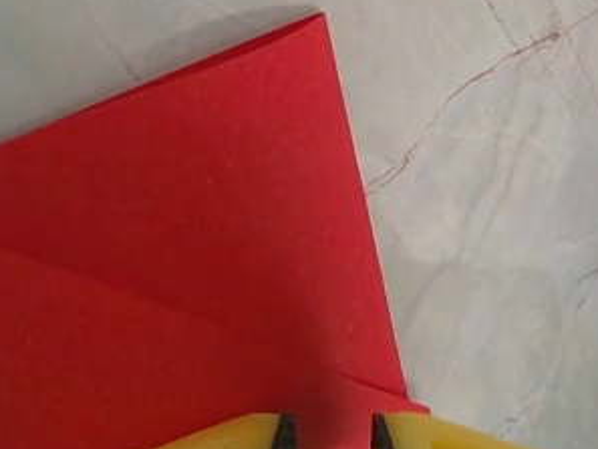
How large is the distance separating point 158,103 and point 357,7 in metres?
0.03

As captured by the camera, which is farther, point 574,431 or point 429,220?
point 574,431

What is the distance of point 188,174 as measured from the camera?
3.16 inches

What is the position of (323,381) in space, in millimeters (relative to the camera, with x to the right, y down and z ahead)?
(3, 19, 100)

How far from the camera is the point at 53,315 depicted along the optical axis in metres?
0.07

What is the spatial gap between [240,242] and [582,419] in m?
0.09

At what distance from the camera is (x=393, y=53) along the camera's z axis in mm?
97

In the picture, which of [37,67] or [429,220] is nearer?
[37,67]

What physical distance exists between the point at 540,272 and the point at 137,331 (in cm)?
7.4

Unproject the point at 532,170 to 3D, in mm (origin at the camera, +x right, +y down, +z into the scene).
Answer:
(36, -8, 121)

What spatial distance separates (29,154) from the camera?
7.0 centimetres

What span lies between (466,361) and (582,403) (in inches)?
1.61

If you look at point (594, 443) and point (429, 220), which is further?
point (594, 443)

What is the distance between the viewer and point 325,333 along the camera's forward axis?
98mm

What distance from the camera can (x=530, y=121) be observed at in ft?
0.39

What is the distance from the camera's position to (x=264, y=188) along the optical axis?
0.285 feet

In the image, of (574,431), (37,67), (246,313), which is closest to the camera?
(37,67)

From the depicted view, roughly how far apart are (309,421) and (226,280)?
0.079ft

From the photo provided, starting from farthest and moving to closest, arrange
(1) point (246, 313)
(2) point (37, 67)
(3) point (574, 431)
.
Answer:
(3) point (574, 431) → (1) point (246, 313) → (2) point (37, 67)

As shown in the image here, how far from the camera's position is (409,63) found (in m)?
0.10

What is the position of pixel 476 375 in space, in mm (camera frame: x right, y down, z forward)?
(27, 23, 123)

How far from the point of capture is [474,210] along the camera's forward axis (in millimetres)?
114

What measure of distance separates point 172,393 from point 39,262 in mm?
21
